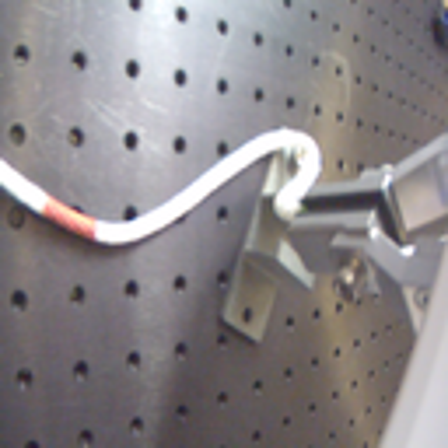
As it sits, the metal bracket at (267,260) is 2.9 cm tall.
